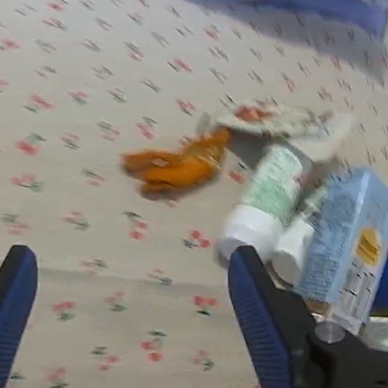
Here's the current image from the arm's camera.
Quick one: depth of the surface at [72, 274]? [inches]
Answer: About 9.0 in from the camera.
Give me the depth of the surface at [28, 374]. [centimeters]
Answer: Somewhere near 19.4 cm.
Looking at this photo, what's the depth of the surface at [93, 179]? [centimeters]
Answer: About 26.4 cm from the camera.
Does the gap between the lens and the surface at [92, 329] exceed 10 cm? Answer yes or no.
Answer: yes
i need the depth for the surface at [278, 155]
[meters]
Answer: The surface at [278, 155] sits about 0.284 m away.
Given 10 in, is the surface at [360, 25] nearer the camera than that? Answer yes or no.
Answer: no
